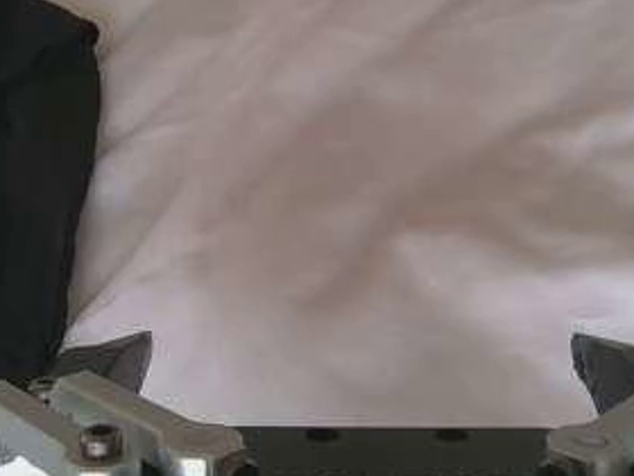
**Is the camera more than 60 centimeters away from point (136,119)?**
no

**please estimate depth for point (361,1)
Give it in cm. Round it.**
40 centimeters

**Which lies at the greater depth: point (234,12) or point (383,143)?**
point (234,12)

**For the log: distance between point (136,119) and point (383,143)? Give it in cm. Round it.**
14 centimeters

